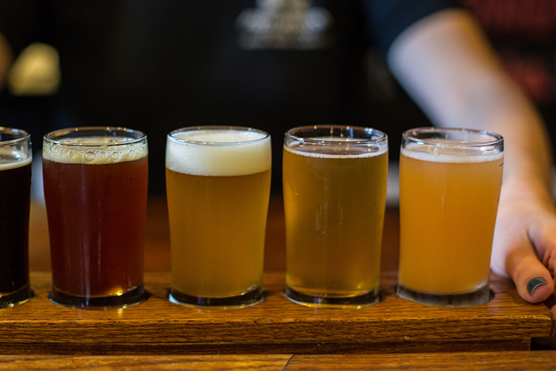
**Question:** Need depth of the glass rim seen at (337, 142) from the camera. I need it in mm. A rough figure will do.
**Answer:** 536

**Question:** Let me know the depth of the hazy pale beer seen at (217, 214). I need it in mm. A rough figure will do.
**Answer:** 537

**Question:** Give me the depth of the surface at (208, 155). I need it in mm. A rough figure will do.
**Answer:** 531

**Question:** What's the z-distance of the beer flight from the camera, in mm? A rough figure will do.
**Answer:** 537

**Question:** Give me the range from the camera to the surface at (315, 287). I need it in mm. A rough figure will do.
**Answer:** 553

**Question:** Can you tell if the surface at (480, 214) is more than 1300 millimetres away from the camera?
**Answer:** no

**Question:** What distance separates the surface at (218, 243) from the camera, in mm? A rough figure will do.
**Answer:** 542

